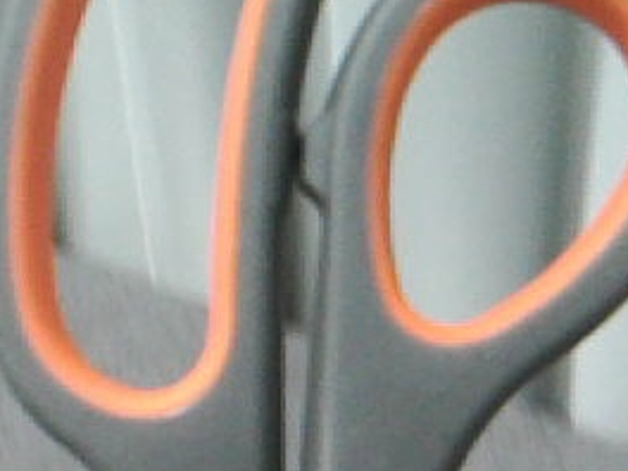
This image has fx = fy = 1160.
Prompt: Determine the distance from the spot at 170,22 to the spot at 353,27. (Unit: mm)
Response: 91 mm

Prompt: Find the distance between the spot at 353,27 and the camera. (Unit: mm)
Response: 488 mm

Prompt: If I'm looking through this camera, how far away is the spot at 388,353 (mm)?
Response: 120 mm

